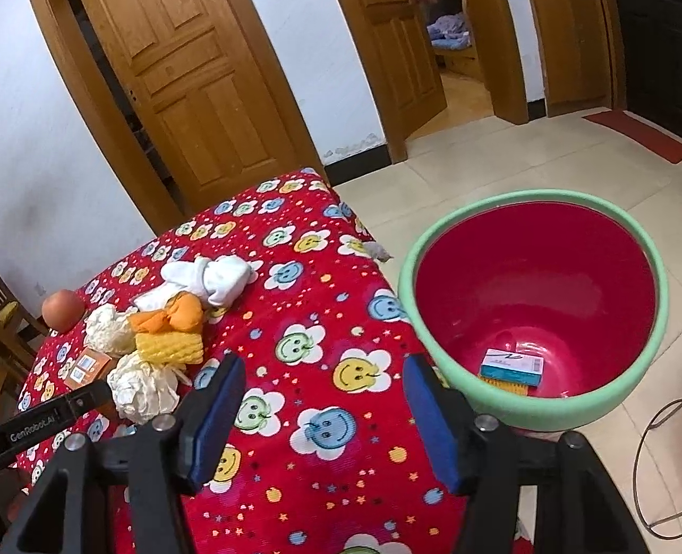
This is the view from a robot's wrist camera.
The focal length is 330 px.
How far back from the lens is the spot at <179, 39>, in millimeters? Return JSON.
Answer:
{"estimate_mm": 1210}
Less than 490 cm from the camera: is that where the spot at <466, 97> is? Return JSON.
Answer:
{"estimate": true}
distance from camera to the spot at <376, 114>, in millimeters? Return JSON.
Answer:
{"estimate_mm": 1474}
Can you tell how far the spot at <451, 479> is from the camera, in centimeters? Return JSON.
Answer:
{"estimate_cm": 6.6}
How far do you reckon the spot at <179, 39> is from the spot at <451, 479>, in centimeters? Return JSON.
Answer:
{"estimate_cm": 192.5}
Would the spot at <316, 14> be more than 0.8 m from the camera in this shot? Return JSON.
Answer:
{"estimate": true}
